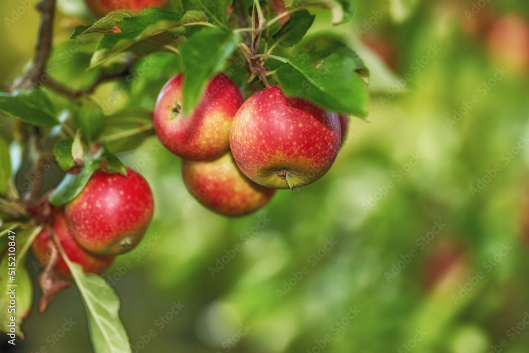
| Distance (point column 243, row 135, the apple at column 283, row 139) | 0.027 metres |
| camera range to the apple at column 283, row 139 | 0.446 metres |
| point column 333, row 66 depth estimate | 0.418 metres |
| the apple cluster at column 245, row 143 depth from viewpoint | 0.455 metres |
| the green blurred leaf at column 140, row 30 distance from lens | 0.443 metres |
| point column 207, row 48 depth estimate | 0.395 metres |
